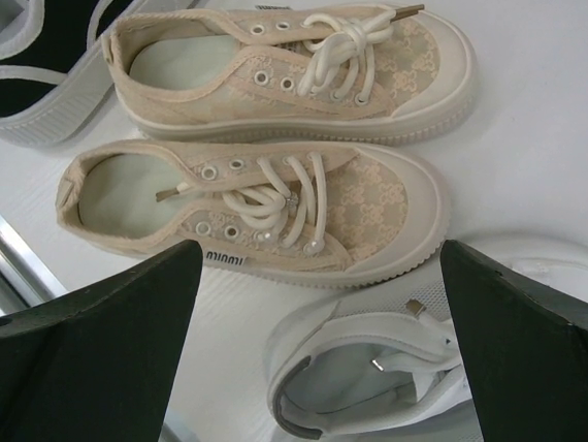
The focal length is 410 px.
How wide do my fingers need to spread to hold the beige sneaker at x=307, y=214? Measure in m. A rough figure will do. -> A gripper closing on the beige sneaker at x=307, y=214 needs an opening of about 0.08 metres.
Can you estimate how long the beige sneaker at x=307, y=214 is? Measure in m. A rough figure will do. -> In real life, the beige sneaker at x=307, y=214 is about 0.22 metres long.
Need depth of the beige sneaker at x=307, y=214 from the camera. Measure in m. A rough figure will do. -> Measured from the camera, the beige sneaker at x=307, y=214 is 0.23 metres away.
